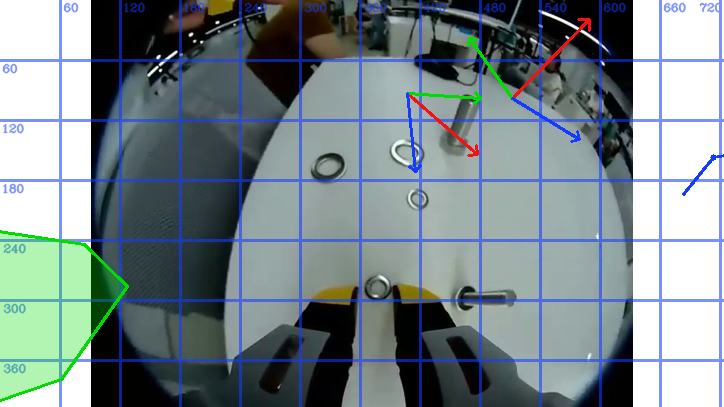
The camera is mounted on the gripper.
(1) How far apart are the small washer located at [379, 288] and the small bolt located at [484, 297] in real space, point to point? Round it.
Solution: Measured point to point, the small washer located at [379, 288] and the small bolt located at [484, 297] are 8 cm apart.
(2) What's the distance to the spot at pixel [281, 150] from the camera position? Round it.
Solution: Along the camera's viewing axis, the spot at pixel [281, 150] is 19 cm out.
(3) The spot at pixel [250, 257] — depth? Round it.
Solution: In camera coordinates, the spot at pixel [250, 257] has a depth of 13 cm.
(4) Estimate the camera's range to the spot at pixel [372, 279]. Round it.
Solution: The spot at pixel [372, 279] is at a depth of 13 cm.
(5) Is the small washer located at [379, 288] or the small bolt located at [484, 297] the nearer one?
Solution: Comparing how far the small washer located at [379, 288] and the small bolt located at [484, 297] are from the camera, the nearer is the small bolt.
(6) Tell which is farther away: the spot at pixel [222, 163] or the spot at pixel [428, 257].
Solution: Of the spot at pixel [222, 163] and the spot at pixel [428, 257], the more distant from the viewpoint is the spot at pixel [222, 163].
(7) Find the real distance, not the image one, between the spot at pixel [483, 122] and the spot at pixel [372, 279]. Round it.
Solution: The distance separating the spot at pixel [483, 122] and the spot at pixel [372, 279] is roughly 26 cm.
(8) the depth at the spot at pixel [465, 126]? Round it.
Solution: The distance from the camera to the spot at pixel [465, 126] is 15 cm.
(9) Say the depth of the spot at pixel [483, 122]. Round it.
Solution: The spot at pixel [483, 122] appears at a camera distance of 21 cm.
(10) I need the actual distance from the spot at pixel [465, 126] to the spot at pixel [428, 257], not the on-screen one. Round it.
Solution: A straight line from the spot at pixel [465, 126] to the spot at pixel [428, 257] would be 13 cm long.
